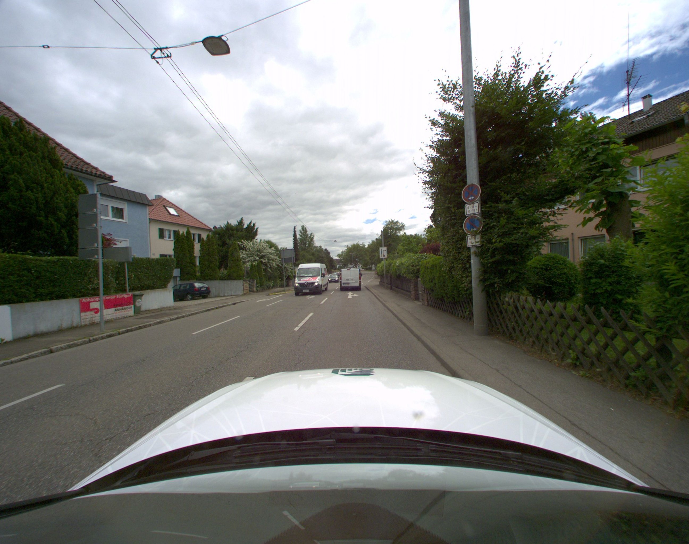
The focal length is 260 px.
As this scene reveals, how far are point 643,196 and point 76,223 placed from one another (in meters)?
14.8

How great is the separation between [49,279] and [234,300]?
9.44 metres

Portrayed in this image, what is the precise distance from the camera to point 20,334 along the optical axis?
6.96m

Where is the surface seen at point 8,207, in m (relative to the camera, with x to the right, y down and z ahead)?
(-10.65, -1.96, 8.06)

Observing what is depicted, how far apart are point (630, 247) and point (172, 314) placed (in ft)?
44.1

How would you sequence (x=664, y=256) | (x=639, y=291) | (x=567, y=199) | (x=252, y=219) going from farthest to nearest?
1. (x=252, y=219)
2. (x=567, y=199)
3. (x=639, y=291)
4. (x=664, y=256)

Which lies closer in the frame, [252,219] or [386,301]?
[386,301]

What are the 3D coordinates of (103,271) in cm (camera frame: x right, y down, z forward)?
(-911, 2, 956)

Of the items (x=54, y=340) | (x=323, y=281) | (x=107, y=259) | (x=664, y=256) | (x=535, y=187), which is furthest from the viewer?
(x=323, y=281)

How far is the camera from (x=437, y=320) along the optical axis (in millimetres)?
7083

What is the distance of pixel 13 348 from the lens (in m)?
6.04

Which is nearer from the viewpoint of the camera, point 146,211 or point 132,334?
point 132,334

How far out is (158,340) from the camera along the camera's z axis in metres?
6.35

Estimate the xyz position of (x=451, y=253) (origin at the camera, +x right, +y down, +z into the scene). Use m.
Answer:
(2.48, -0.41, 6.23)

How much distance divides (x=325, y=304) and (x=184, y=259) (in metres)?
17.8

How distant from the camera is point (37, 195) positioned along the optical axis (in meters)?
8.36

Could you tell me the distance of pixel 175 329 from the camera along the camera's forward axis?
7.81 m

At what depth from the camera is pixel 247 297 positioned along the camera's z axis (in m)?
19.0

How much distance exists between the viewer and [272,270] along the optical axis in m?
30.2

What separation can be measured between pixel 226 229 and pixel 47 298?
1091 inches

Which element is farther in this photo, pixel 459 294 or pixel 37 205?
pixel 37 205

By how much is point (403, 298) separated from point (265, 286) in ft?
56.9

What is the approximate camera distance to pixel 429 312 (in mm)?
8482
